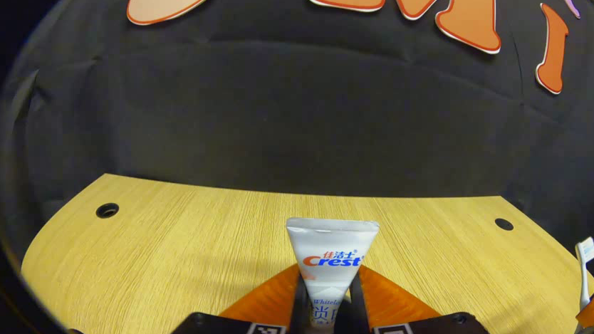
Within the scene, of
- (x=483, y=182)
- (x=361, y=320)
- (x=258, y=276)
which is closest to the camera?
(x=361, y=320)

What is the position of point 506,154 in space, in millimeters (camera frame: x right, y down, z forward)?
(484, -34, 362)

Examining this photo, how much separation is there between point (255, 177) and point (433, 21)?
469mm

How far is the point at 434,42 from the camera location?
277mm

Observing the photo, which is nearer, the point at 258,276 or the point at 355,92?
the point at 258,276

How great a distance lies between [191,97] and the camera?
36.7 cm

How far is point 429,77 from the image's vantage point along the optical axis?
0.313m

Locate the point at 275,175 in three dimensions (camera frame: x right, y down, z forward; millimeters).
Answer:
(-41, 19, 436)

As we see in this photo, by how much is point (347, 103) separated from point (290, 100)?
93 millimetres

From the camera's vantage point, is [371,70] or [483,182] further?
[483,182]

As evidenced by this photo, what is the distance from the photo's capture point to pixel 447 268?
0.255 meters

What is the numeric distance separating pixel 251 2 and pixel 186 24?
0.410 ft

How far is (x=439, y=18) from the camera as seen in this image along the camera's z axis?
244 millimetres

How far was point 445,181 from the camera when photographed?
1.376 ft

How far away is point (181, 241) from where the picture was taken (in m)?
0.307

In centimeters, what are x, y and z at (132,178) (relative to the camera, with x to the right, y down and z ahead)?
(-42.0, 3.1, 46.5)

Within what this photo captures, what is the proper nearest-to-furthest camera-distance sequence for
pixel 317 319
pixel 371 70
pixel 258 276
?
1. pixel 317 319
2. pixel 258 276
3. pixel 371 70

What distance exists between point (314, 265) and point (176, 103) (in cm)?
40.7

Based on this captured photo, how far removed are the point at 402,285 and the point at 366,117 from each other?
30.4 cm

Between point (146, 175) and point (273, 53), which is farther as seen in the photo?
point (146, 175)

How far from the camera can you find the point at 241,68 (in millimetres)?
337

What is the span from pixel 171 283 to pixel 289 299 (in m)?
0.226

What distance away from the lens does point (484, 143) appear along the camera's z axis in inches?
14.16
